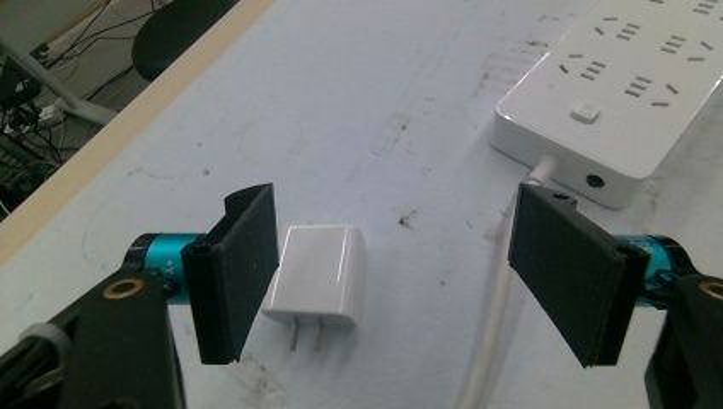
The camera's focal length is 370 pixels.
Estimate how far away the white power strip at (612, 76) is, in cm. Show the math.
True span ~ 9.0 cm
Edge pixels: (562, 39), (684, 130)
Span in pixels = sqrt((684 - 562)**2 + (130 - 39)**2) = 152 px
Distance from the camera = focal length * true span / span in pixels = 370 * 9.0 / 152 = 21.9 cm
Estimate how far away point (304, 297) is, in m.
0.181
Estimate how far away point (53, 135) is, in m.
1.406
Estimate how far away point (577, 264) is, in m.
0.081
